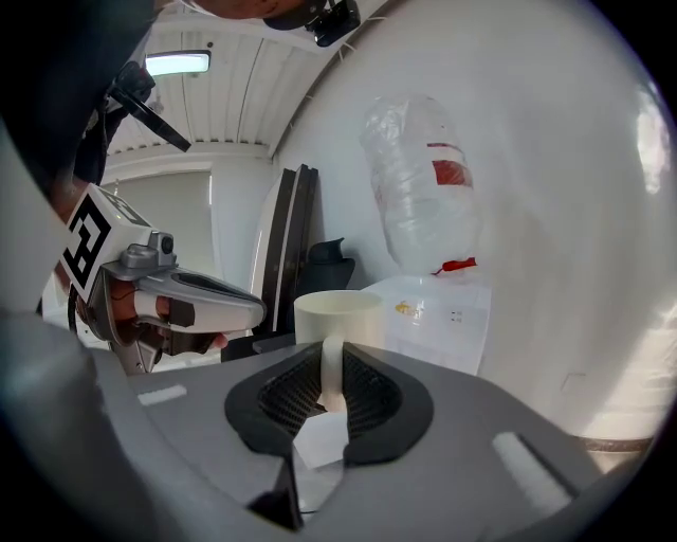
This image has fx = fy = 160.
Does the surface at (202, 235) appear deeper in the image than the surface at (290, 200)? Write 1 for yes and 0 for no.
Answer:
1
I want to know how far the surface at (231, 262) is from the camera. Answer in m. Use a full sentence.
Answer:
From the lens, the surface at (231, 262) is about 2.01 m away.
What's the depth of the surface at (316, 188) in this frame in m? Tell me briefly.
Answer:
The depth of the surface at (316, 188) is 1.38 m.
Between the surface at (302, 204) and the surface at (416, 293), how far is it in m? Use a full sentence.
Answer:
Taking depth into account, the surface at (416, 293) and the surface at (302, 204) are 1.21 m apart.
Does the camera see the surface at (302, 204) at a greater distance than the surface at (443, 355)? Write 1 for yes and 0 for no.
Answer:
1
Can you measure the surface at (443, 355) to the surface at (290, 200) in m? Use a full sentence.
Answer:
Measured in 3D, the distance from the surface at (443, 355) to the surface at (290, 200) is 1.40 m.
